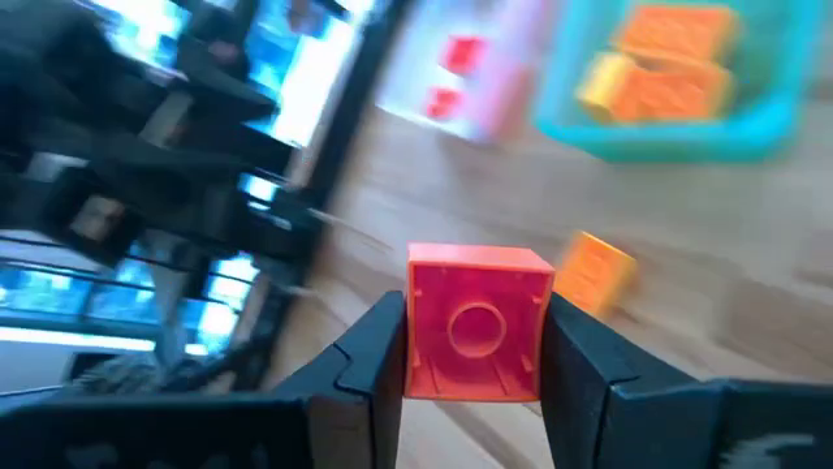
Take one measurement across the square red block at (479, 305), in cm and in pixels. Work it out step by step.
Real size ≈ 3.4 cm
Edges: (476, 400), (481, 246)
Size in pixels = √((481 − 476)² + (400 − 246)²) = 154 px
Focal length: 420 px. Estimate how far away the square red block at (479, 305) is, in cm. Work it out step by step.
Distance from the camera = focal length × real size ÷ size in pixels = 420 × 3.4 ÷ 154 = 9.3 cm
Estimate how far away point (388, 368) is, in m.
0.074
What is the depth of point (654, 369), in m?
0.066
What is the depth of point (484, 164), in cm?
39.0
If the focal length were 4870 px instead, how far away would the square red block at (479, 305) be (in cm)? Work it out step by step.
Distance from the camera = focal length × real size ÷ size in pixels = 4870 × 3.4 ÷ 154 = 107.5 cm
